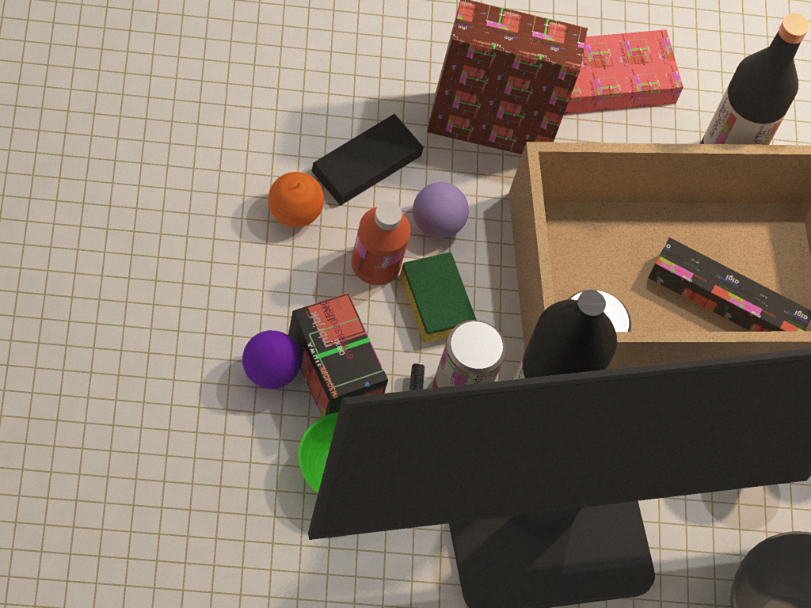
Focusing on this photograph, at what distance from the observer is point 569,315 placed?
2229 mm

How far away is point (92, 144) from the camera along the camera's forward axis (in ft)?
8.435

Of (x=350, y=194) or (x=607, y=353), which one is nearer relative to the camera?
(x=607, y=353)

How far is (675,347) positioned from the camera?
243.1cm

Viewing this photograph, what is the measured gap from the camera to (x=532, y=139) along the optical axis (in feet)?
8.566

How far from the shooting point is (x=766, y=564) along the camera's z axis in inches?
94.75

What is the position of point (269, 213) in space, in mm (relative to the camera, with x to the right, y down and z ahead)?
(-162, -108, 2560)

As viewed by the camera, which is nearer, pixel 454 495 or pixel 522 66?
pixel 454 495

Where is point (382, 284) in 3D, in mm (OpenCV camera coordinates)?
(-27, -23, 2536)

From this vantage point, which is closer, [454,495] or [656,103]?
[454,495]

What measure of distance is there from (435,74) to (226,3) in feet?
0.902

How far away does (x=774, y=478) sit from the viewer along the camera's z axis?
2.369 metres

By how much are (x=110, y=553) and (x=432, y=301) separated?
47.5 centimetres

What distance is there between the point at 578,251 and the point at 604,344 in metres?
0.358

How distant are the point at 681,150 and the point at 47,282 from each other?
755 mm

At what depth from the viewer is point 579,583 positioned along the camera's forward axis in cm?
238.7

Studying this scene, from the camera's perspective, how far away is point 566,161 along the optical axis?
8.306 ft
